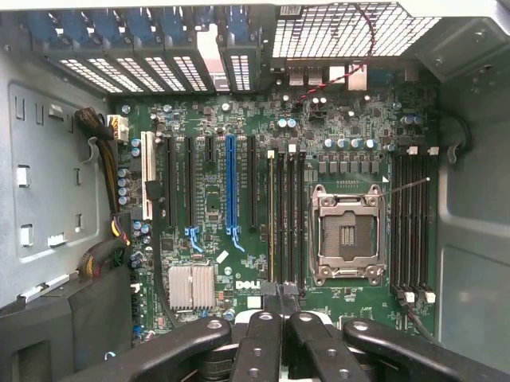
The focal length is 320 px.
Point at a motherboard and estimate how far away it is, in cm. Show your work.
Pixel: (307, 192)
Edge pixels: (121, 208), (435, 201)
Span in pixels = √((435 − 121)² + (208 − 201)²) = 314 px
Real span ≈ 32.0 cm
Distance = focal length × real span ÷ span in pixels = 320 × 32.0 ÷ 314 = 32.6 cm
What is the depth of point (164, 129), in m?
0.32
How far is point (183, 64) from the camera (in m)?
0.23
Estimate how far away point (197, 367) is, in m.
0.09
